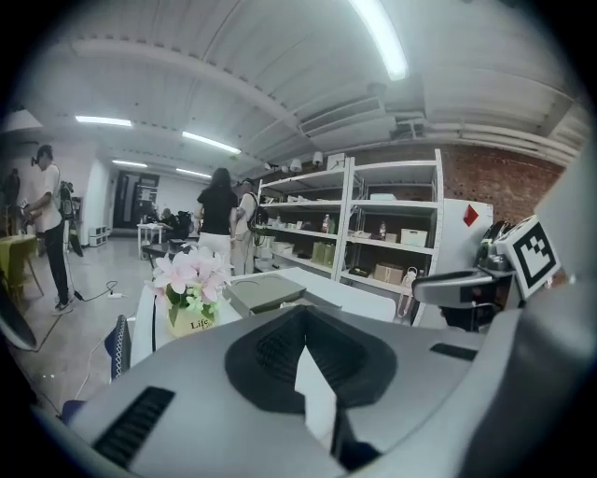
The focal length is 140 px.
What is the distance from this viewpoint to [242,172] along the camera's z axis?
478.2 centimetres

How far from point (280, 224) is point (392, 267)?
1847 mm

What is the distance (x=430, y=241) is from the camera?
126.1 cm

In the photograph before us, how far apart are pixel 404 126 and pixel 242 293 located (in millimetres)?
2553

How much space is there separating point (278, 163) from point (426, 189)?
353.9 centimetres

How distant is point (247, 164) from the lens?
4.088 metres

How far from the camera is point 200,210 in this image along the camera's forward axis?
1.324 meters

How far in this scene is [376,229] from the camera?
1909 millimetres

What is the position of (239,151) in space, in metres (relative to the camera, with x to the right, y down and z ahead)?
(-1.283, -1.834, 2.555)

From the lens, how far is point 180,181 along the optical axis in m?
4.286

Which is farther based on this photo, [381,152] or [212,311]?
[381,152]

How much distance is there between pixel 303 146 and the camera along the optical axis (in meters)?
2.869

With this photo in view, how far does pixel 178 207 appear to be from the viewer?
437.0cm

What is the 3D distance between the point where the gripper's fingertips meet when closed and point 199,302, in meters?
0.205

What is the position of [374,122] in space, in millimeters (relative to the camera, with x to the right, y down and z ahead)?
(995, -1561, 1446)

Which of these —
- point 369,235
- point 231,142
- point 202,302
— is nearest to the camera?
point 202,302

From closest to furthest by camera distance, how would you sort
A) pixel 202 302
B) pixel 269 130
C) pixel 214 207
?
pixel 202 302 → pixel 214 207 → pixel 269 130

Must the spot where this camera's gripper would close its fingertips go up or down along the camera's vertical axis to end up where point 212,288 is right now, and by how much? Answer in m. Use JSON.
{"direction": "down", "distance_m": 0.036}

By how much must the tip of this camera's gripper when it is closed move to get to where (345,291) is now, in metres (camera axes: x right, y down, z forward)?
(0.210, 0.202, 0.529)

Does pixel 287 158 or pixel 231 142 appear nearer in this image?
pixel 231 142

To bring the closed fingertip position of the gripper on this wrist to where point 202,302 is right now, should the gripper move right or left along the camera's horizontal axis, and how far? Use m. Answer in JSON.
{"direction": "left", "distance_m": 0.177}

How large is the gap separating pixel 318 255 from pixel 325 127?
75.55 inches

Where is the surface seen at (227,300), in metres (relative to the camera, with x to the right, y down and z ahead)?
(-0.240, 0.201, 0.411)

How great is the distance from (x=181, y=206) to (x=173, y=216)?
217.7 cm

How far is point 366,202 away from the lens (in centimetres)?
144.3

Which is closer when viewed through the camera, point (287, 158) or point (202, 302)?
point (202, 302)

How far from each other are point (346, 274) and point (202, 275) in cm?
155.3
